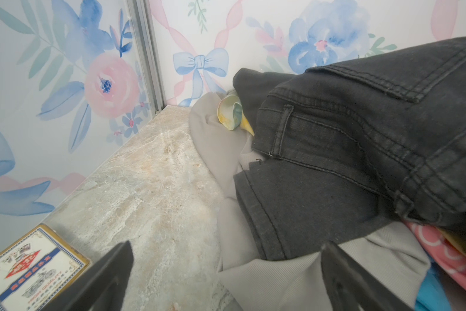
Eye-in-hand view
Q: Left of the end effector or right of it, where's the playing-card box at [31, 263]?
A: left
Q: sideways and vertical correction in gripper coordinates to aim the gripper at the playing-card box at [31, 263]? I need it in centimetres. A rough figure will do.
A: 18 cm to the left / 9 cm down
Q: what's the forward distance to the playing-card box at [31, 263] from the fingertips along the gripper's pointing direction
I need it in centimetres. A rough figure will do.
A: 6 cm
